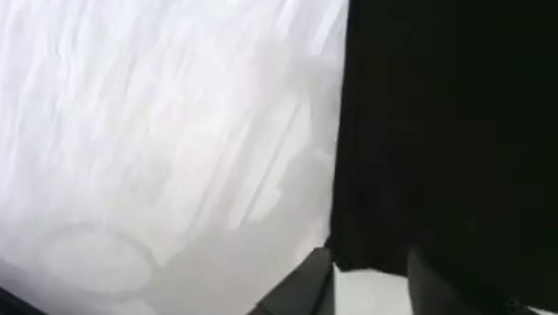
real distance the spot at pixel x=89, y=207 to the spot at pixel x=71, y=108 (centimetres): 4.2
the spot at pixel x=428, y=132 to the spot at pixel x=422, y=261 straight line (centimetres): 6.7
the spot at pixel x=422, y=261 depth from viewpoint (centimetres): 9.0
camera-to-spot at pixel x=428, y=132 distance (centimetres): 14.6
